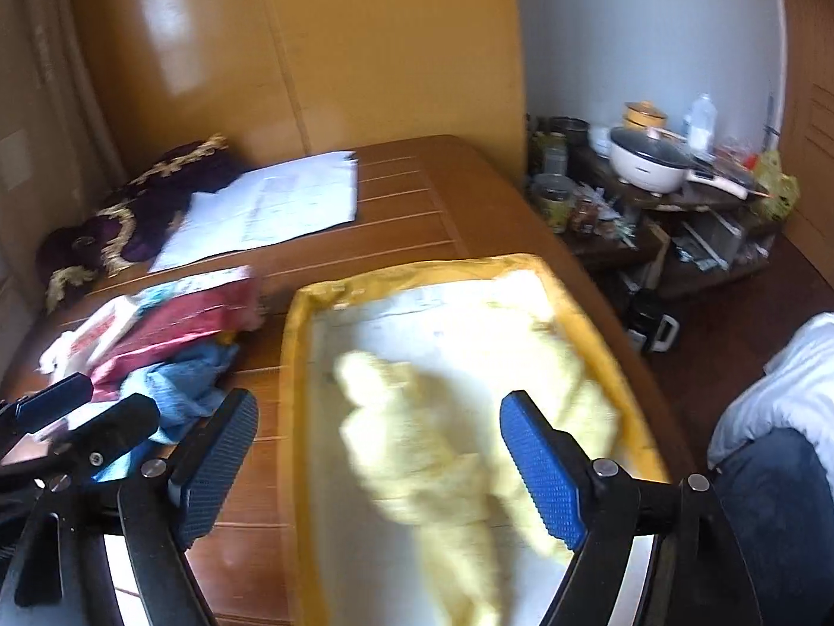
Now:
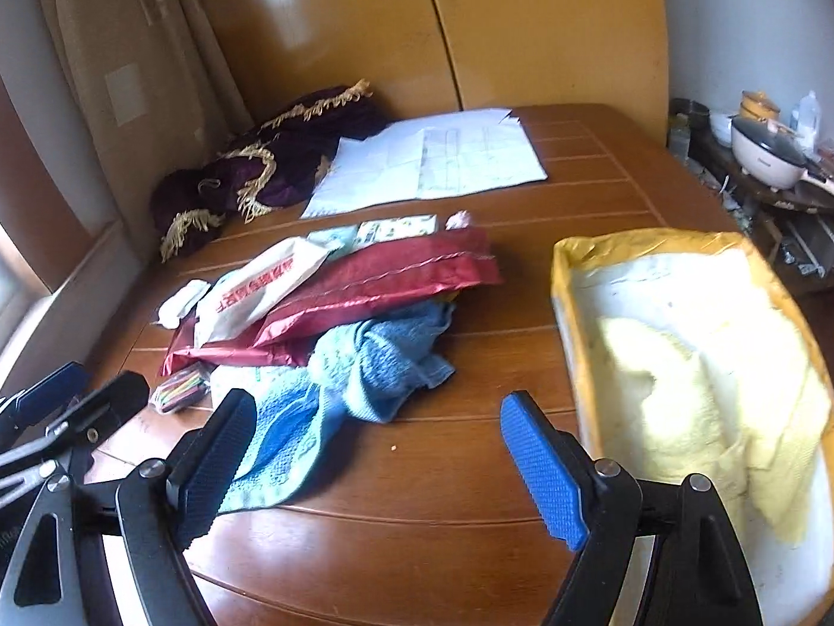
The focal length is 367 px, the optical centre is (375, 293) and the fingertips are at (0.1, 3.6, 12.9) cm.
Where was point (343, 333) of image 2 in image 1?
[138, 374]
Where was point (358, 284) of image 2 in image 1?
[150, 334]
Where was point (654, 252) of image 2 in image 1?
[416, 285]
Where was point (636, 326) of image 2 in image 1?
[362, 360]
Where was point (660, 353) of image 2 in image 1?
[371, 385]
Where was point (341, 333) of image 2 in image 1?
[137, 374]
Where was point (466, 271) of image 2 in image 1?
[213, 321]
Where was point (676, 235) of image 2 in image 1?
[443, 266]
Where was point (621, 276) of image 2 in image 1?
[384, 310]
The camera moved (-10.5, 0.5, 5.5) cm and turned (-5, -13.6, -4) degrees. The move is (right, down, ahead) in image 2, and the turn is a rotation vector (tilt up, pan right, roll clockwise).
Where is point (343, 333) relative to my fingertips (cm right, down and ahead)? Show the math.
In image 1: (138, 374)
Lens distortion: too large to triangulate
Estimated depth: about 22.1 cm
Right of the camera = (x - centre x) * depth / focal length = (343 - 375) * 22.1 / 367 = -1.9 cm
Down from the camera = (y - centre y) * depth / focal length = (333 - 293) * 22.1 / 367 = 2.4 cm
From the fingertips = (right, down, depth) - fingertips = (-1.9, 2.4, 22.1) - (0.1, 3.6, 12.9) = (-2.0, -1.2, 9.2) cm
Between the fingers? no
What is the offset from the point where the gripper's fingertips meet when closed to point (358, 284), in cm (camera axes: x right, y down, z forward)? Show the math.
In image 1: (150, 334)
Lens distortion: too large to triangulate
Estimated depth: about 23.7 cm
Right of the camera = (x - centre x) * depth / focal length = (358 - 375) * 23.7 / 367 = -1.1 cm
Down from the camera = (y - centre y) * depth / focal length = (284 - 293) * 23.7 / 367 = -0.6 cm
From the fingertips = (right, down, depth) - fingertips = (-1.1, -0.6, 23.7) - (0.1, 3.6, 12.9) = (-1.2, -4.2, 10.8) cm
Between the fingers? no
